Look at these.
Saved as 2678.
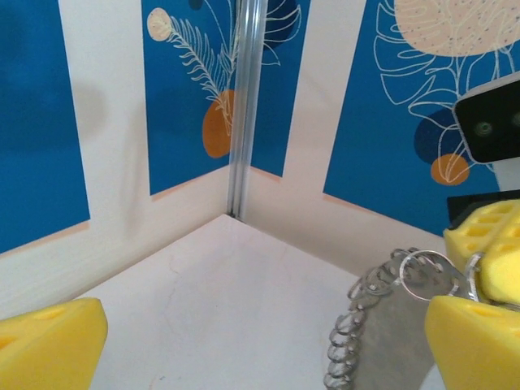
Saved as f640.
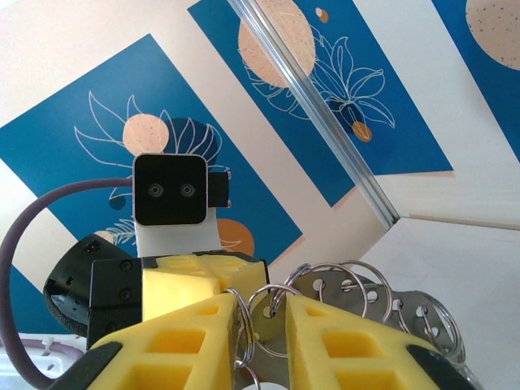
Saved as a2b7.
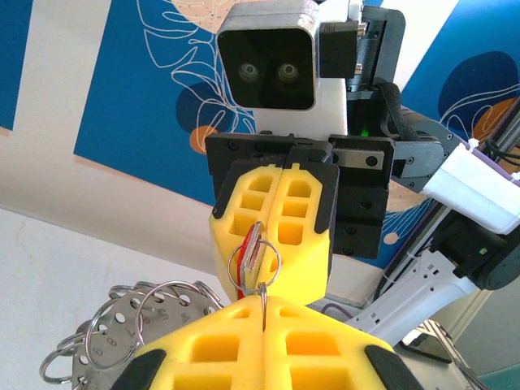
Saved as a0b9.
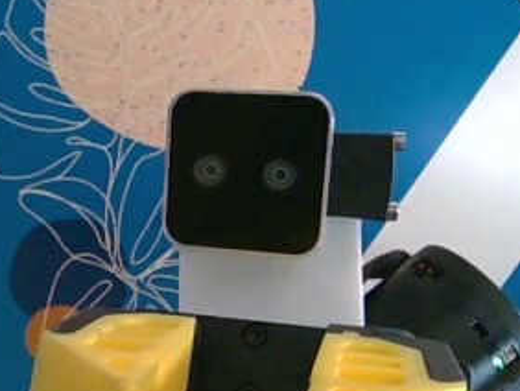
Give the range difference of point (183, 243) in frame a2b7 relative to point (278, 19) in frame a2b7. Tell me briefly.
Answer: About 61.7 centimeters.
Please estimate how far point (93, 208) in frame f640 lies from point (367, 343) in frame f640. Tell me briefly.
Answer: roughly 74.0 centimeters
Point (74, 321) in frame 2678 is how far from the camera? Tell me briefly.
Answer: It's about 8.1 centimeters away.
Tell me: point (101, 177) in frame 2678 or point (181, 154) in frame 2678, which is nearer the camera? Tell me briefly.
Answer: That would be point (101, 177) in frame 2678.
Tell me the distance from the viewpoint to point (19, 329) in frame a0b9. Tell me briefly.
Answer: Point (19, 329) in frame a0b9 sits about 64.2 centimeters away.
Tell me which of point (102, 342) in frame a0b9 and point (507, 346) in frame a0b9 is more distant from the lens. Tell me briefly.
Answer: Point (507, 346) in frame a0b9 sits farther back.
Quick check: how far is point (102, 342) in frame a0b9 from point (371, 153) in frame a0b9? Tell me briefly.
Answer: 9.2 centimeters
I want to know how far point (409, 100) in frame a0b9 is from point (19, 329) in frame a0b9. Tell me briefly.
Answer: I'd say 41.1 centimeters.
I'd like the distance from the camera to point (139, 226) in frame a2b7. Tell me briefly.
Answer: 71.5 centimeters, roughly.
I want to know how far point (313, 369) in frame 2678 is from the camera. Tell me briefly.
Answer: Its depth is about 48.1 centimeters.
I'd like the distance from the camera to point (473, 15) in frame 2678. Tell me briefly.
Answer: It's roughly 50.0 centimeters from the lens.
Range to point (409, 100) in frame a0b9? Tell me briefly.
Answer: Point (409, 100) in frame a0b9 sits about 68.5 centimeters away.
